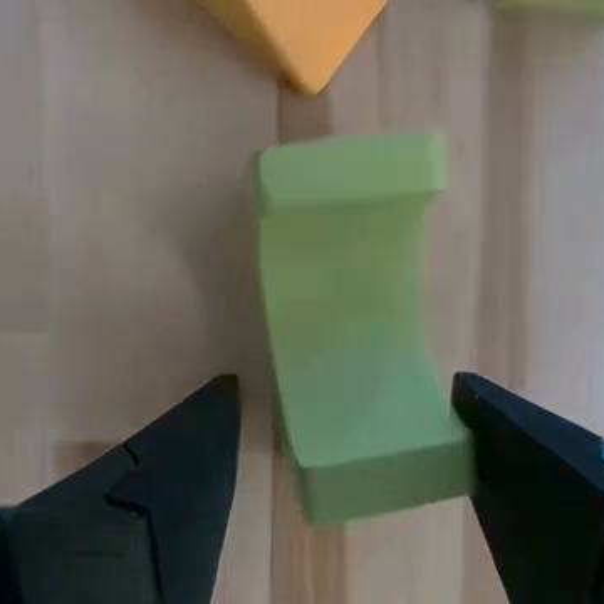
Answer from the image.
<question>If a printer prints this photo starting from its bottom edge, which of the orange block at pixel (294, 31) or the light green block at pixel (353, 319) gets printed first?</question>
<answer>the light green block</answer>
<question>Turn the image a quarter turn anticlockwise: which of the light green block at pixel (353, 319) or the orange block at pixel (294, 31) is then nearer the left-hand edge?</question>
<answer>the orange block</answer>
